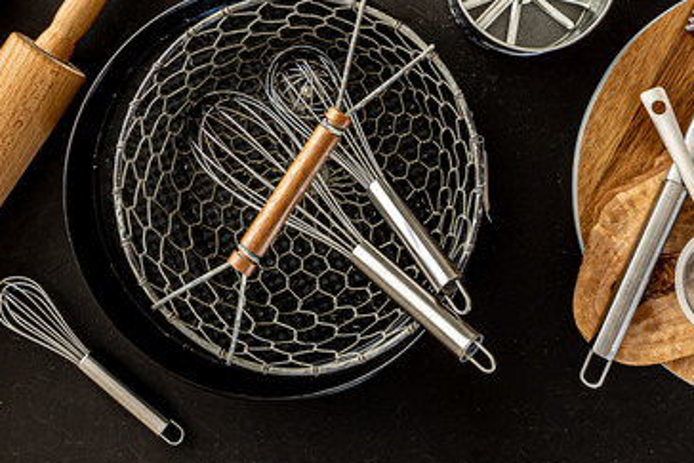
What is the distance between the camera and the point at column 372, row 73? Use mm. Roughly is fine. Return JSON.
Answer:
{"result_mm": 594}
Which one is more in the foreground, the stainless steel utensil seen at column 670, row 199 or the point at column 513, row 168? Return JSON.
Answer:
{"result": "stainless steel utensil seen at column 670, row 199"}
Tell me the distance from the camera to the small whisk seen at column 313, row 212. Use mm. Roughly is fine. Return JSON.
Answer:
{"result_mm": 589}
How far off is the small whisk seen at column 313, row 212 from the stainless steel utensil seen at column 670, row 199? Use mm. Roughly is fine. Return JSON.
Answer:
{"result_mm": 221}
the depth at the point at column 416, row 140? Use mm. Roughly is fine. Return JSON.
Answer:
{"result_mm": 610}
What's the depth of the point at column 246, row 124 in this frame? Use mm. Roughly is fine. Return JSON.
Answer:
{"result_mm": 605}
